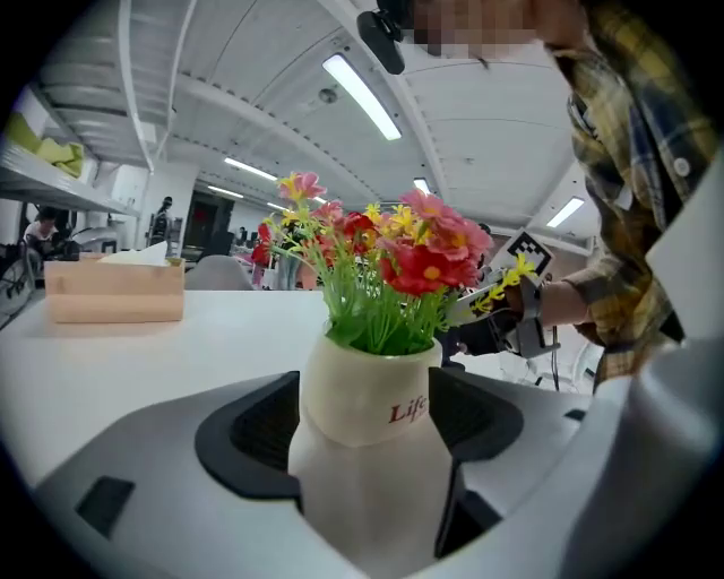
Q: whether the spot at pixel (390, 145) is farther from the viewer than the spot at pixel (322, 318)
A: Yep.
Q: Work out how far the spot at pixel (386, 322) is from the spot at pixel (276, 154). Report lengths in cm. Spell it out.
A: Four hundred forty-seven centimetres.
Q: camera to the spot at pixel (324, 314) distance pls
Report lengths in cm. Spell it out.
A: Forty-three centimetres.
Q: Guess how far the spot at pixel (460, 200) is from the lens. Report lengths in cm. Spell it out.
A: Three hundred forty-one centimetres.
Q: How far is the spot at pixel (394, 158) from me, looking through this camera? Report lengths in cm. Spell it out.
A: Two hundred sixty-two centimetres.
